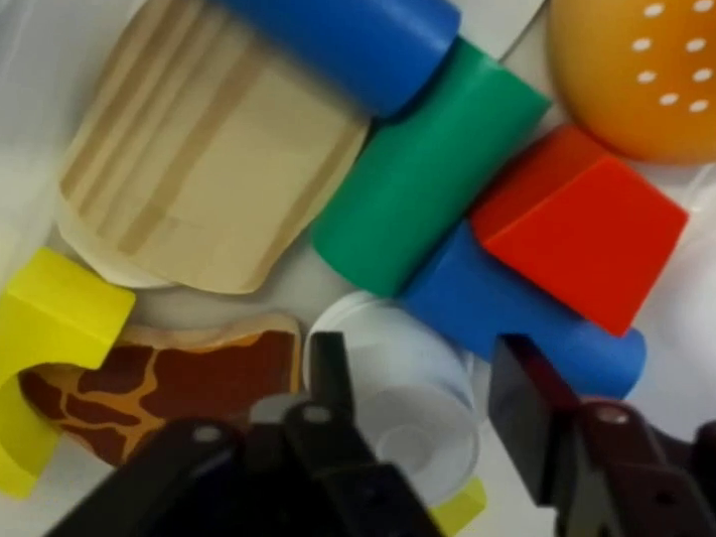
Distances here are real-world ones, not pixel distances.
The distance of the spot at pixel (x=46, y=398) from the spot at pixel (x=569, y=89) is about 16 cm.
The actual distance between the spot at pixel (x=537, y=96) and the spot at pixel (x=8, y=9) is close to 13 cm.
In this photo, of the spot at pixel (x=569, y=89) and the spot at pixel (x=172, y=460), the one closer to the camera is the spot at pixel (x=172, y=460).
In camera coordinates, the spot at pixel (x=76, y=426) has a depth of 21 cm.
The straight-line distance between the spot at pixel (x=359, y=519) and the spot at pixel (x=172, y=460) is 3 cm.
